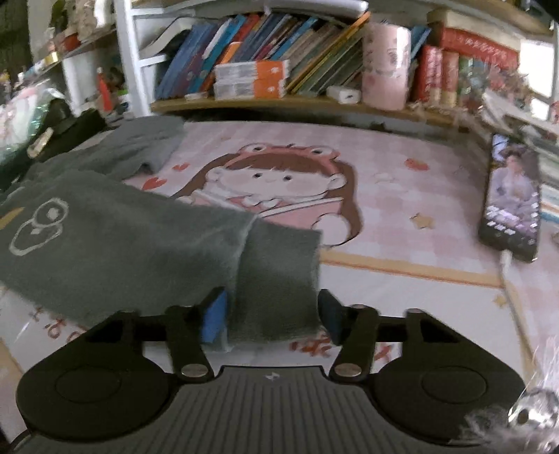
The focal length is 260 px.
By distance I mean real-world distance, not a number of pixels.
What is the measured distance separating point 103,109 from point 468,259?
0.93 meters

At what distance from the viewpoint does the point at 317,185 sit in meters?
0.28

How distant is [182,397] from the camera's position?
1.78 inches

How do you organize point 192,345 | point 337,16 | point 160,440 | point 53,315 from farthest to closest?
1. point 337,16
2. point 53,315
3. point 192,345
4. point 160,440

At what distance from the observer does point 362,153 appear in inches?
13.58

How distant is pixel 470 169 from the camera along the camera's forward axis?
0.31m

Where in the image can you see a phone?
(514, 199)

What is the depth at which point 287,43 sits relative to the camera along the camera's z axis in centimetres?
42.9

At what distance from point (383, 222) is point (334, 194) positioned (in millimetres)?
63

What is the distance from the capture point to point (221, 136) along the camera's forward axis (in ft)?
1.40

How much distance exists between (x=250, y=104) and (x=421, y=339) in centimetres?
51.7

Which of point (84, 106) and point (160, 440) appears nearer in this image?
point (160, 440)

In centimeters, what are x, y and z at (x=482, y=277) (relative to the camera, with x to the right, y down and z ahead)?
(18.2, 3.9, 16.6)

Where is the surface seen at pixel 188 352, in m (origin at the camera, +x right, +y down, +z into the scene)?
(-0.022, 0.033, 0.063)

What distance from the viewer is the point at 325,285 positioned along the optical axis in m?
0.18

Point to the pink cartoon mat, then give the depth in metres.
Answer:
[401,217], 0.232 metres

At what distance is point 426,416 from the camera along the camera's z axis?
0.04m

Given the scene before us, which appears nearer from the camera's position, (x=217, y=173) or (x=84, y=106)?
(x=217, y=173)

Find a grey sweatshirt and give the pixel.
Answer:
(104, 237)

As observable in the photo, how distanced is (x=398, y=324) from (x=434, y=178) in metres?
0.29
